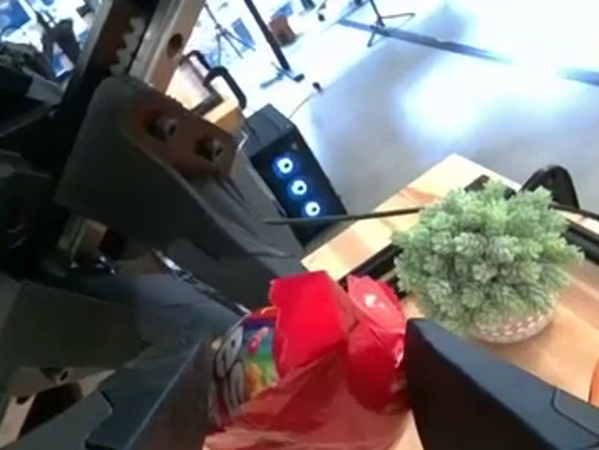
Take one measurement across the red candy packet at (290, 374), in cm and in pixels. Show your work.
True size ≈ 3.5 cm
Edges: (217, 365), (403, 389)
Apparent size = √((403 - 217)² + (389 - 365)²) = 188 px
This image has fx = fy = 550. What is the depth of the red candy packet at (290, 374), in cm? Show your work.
Distance from the camera = focal length × true size / apparent size = 550 × 3.5 / 188 = 10.2 cm
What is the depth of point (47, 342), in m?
0.122
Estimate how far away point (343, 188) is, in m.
2.649
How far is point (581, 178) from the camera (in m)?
1.837
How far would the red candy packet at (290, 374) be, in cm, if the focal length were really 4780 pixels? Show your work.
Distance from the camera = focal length × true size / apparent size = 4780 × 3.5 / 188 = 89.0 cm
